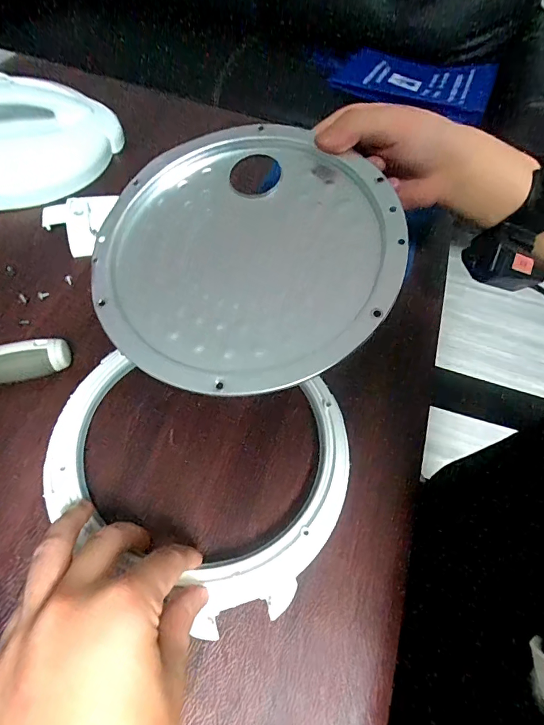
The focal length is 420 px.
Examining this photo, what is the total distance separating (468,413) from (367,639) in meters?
0.308

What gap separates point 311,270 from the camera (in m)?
0.246

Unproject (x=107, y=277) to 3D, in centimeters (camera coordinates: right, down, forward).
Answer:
(-9.8, -5.1, 25.0)

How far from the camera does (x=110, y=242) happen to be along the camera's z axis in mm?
261

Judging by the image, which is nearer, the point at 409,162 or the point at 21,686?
the point at 21,686

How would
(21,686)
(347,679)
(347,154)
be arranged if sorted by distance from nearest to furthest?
(21,686), (347,679), (347,154)

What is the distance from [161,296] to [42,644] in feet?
0.567

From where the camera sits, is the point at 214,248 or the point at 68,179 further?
the point at 68,179

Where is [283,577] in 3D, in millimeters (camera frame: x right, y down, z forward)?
(7, 132, 256)

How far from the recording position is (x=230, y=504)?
0.912 feet

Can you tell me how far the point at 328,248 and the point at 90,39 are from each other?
0.350m

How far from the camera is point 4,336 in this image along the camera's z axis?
333mm

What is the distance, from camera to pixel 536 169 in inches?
12.44

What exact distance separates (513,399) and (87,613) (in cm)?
48.8

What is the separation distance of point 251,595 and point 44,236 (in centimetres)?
34.9

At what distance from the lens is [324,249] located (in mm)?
249

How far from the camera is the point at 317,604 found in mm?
250

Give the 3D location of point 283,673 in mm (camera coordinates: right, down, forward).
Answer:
(6, 173, 232)

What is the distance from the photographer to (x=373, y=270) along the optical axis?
0.235 meters

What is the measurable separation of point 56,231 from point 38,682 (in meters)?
0.352

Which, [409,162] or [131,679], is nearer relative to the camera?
[131,679]

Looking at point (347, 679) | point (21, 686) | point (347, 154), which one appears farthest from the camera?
point (347, 154)

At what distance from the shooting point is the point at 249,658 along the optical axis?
0.770 ft
